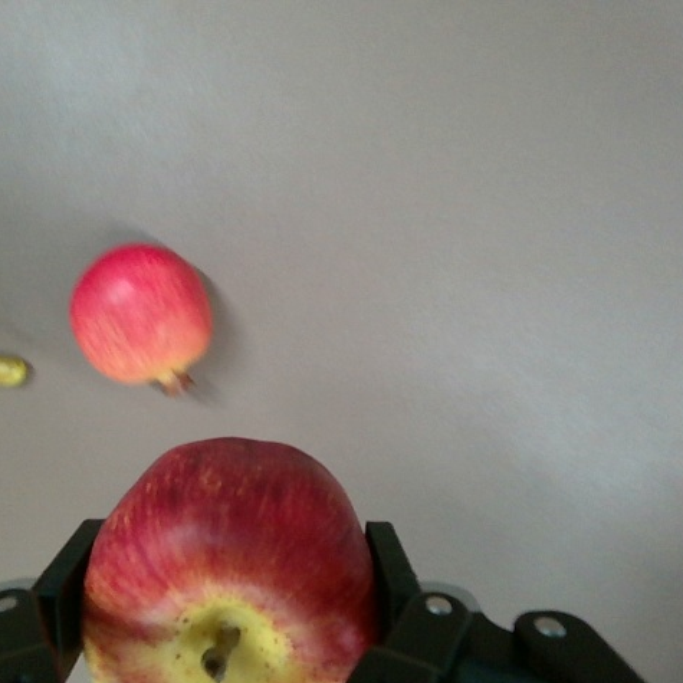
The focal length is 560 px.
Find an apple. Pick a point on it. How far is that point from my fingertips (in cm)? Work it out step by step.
Where the fingertips would meet: at (237, 562), depth ≈ 16.4 cm
Apple: at (230, 571), depth ≈ 11.3 cm
Ahead = object depth − fingertip depth = 11.3 − 16.4 = -5.1 cm
Right of the fingertips ≈ 0.2 cm
Down from the fingertips ≈ -1.8 cm
Distance = √(ahead² + right² + down²) = √((-5.1)² + 0.2² + (-1.8)²) = 5.4 cm
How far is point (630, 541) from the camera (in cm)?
36.8
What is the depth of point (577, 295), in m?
0.344
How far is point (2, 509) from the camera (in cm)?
37.9
